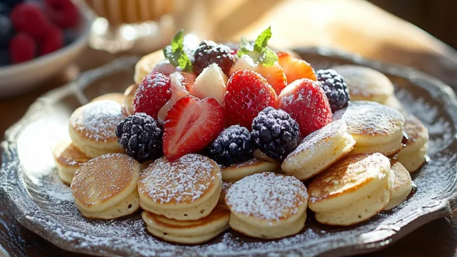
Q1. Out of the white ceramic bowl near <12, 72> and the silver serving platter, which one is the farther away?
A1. white ceramic bowl

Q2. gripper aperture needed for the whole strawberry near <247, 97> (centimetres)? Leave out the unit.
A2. 3.1

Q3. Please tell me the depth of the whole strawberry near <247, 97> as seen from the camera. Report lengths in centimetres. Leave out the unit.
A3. 56.2

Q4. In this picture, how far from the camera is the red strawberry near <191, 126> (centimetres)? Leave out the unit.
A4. 55.4

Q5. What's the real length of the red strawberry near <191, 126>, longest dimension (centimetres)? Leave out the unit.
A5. 4.3

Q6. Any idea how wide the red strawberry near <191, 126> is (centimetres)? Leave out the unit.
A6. 3.0

